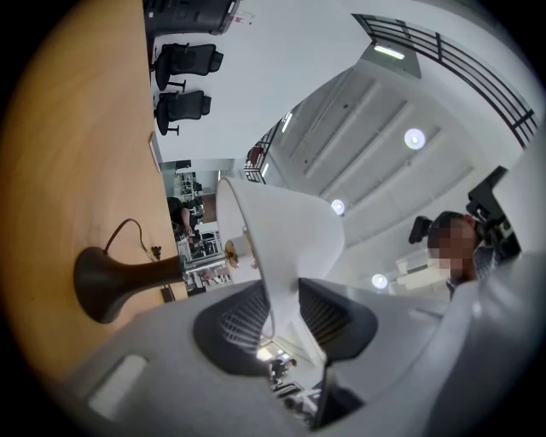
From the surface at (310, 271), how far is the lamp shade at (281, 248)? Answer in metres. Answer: Approximately 0.041 m.
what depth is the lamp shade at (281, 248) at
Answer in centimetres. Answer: Approximately 10.5 cm.
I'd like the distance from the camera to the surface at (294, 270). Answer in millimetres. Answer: Approximately 107 mm.
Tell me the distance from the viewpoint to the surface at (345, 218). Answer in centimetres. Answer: Approximately 412.9 cm.
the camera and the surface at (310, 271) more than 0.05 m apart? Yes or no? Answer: Yes.
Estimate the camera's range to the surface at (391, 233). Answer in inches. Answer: Approximately 116.3 in.
